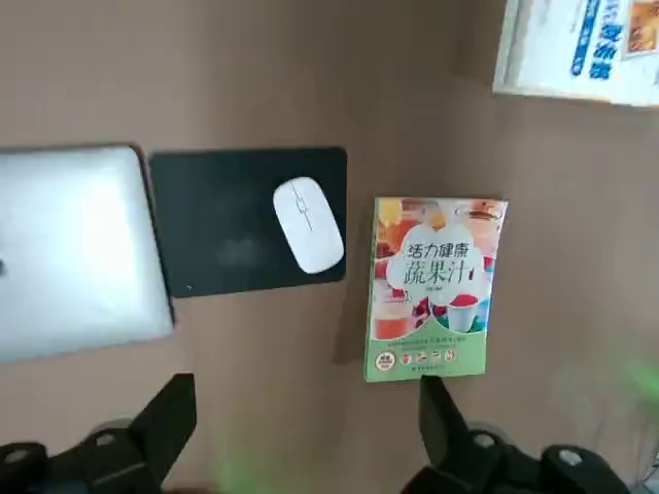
(1) To push the white rounded mouse away from the book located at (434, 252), should I put my hand on the right or left side of the white rounded mouse, as seen from the camera? Format: JSON
Solution: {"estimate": "right"}
(2) If the image gets a direction arrow showing which way the book must move to reach the gripper, does it point left or right? Format: JSON
Solution: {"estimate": "left"}
(3) Assuming the lens faces north, is the silver-grey laptop west or east of the white rounded mouse? Format: JSON
Solution: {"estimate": "west"}
